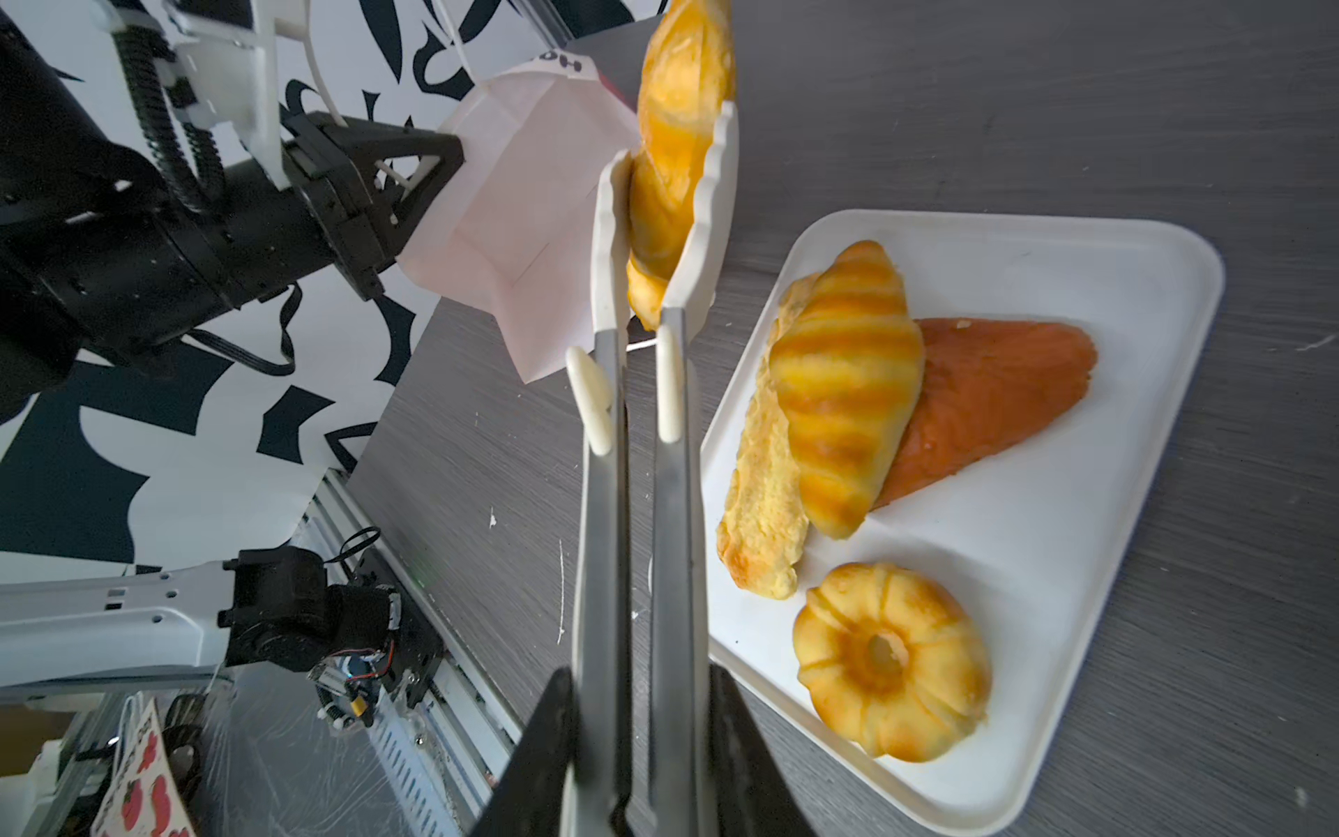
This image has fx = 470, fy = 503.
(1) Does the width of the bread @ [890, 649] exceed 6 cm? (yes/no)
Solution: Yes.
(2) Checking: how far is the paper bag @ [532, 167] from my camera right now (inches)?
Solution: 12.3
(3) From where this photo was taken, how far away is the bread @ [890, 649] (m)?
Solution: 0.229
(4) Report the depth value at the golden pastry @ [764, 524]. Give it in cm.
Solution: 28.4
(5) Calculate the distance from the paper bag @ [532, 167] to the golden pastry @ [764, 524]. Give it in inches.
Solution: 10.4
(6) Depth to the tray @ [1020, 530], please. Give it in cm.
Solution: 24.0
